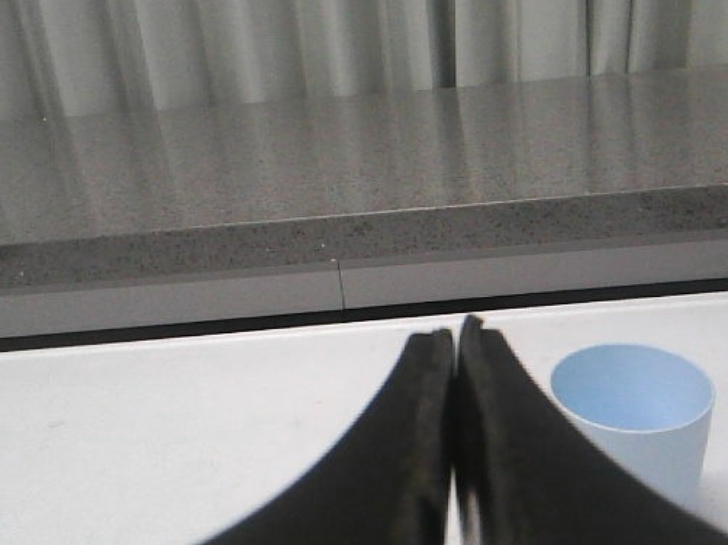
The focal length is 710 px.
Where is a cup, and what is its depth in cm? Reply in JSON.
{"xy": [638, 408], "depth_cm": 37.2}
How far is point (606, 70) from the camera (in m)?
1.16
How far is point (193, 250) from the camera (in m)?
0.57
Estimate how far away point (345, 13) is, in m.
1.10
